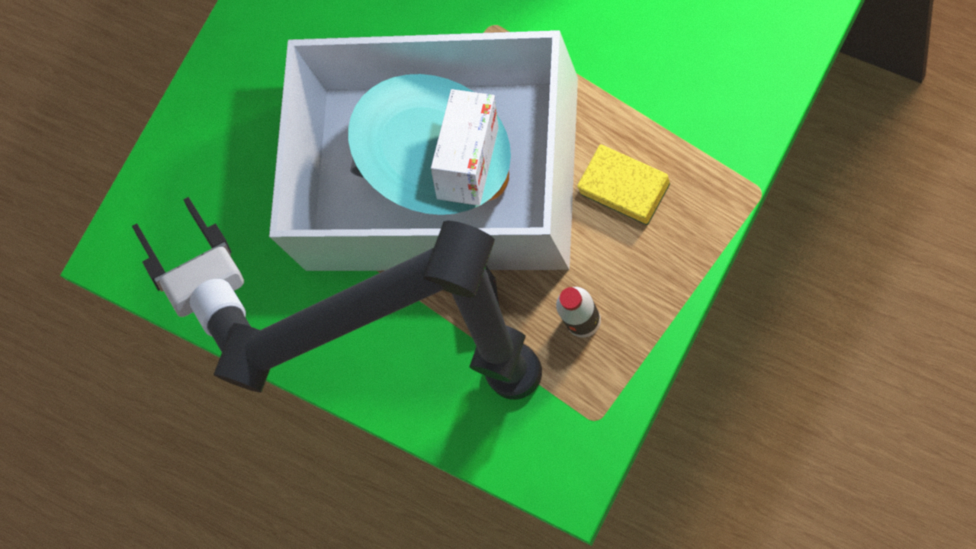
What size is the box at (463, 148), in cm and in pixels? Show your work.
True size ≈ 15.3 cm
Edge pixels: (452, 200), (477, 93)
Size in pixels = sqrt((477 - 452)^2 + (200 - 93)^2) = 110 px
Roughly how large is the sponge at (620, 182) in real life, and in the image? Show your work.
True size ≈ 11.9 cm
Edge pixels: (587, 167), (660, 201)
Size in pixels = sqrt((660 - 587)^2 + (201 - 167)^2) = 81 px
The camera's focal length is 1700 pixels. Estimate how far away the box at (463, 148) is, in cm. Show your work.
Depth = focal length * true size / size in pixels = 1700 * 15.3 / 110 = 236.5 cm
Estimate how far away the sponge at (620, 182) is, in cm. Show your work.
Depth = focal length * true size / size in pixels = 1700 * 11.9 / 81 = 249.8 cm
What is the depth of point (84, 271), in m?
2.621
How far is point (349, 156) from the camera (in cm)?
258.0
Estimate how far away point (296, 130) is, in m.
2.476
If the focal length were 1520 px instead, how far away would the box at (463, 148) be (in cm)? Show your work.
Depth = focal length * true size / size in pixels = 1520 * 15.3 / 110 = 211.4 cm
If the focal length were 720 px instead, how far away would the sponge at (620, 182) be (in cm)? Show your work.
Depth = focal length * true size / size in pixels = 720 * 11.9 / 81 = 105.8 cm
